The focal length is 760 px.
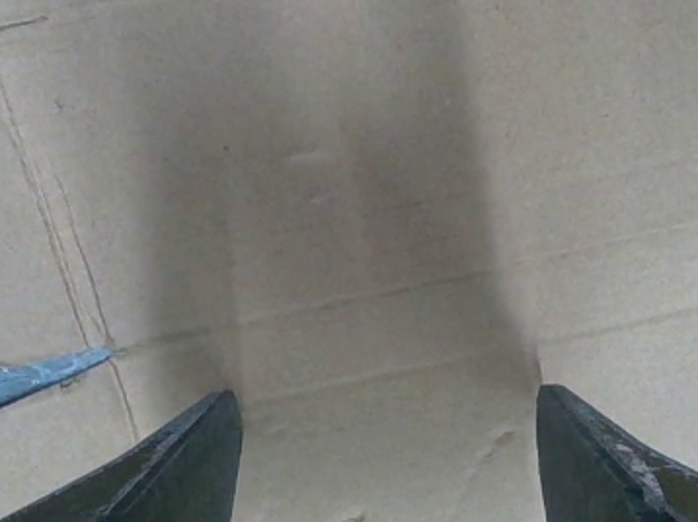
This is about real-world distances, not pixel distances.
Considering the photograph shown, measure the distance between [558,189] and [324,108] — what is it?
4.4 cm

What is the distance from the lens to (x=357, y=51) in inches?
5.13

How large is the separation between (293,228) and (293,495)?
54 mm

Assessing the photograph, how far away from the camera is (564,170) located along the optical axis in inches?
5.34

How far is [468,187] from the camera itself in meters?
0.136

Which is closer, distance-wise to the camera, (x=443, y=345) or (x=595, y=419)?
(x=595, y=419)

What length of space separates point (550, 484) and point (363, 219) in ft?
0.189

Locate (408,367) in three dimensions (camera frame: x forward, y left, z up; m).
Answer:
(0.144, -0.011, -0.020)

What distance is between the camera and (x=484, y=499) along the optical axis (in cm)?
15.1

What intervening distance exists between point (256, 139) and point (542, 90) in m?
0.050

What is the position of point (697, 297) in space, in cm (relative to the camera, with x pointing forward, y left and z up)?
(14.2, -6.7, -0.7)

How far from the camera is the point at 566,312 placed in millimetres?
142

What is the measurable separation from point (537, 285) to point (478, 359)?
0.059 feet

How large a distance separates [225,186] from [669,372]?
0.303 feet

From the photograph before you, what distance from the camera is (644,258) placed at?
0.140 metres

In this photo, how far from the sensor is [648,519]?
0.082 metres

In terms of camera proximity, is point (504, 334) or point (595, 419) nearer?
point (595, 419)

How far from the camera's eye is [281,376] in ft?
0.472

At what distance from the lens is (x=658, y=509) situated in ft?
0.274

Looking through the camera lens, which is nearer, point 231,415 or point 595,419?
point 595,419

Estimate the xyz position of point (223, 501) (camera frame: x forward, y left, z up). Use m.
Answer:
(0.134, 0.022, -0.043)
